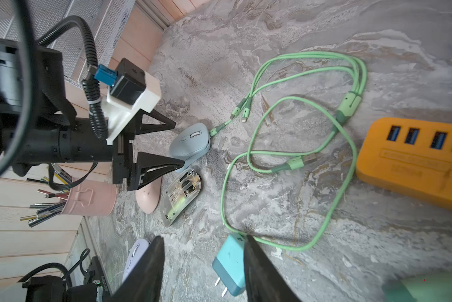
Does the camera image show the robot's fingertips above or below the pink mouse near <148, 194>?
Below.

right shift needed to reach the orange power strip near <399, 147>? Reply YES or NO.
YES.

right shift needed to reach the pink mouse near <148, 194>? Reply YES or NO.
NO.

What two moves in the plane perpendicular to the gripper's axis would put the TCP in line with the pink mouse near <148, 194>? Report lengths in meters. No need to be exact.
Left 0.12 m, down 0.14 m.

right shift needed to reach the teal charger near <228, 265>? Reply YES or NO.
YES.

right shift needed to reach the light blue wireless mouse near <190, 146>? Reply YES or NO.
NO.

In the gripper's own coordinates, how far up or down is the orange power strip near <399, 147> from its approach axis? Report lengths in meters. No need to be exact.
Up 0.03 m.

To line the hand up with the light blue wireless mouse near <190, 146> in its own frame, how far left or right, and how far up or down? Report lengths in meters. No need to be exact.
Left 0.03 m, down 0.04 m.

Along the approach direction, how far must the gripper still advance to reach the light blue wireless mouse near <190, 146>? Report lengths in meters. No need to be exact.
Approximately 0.21 m.

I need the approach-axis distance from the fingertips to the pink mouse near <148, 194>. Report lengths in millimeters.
Approximately 204 mm.

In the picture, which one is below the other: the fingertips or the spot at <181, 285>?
The spot at <181, 285>.

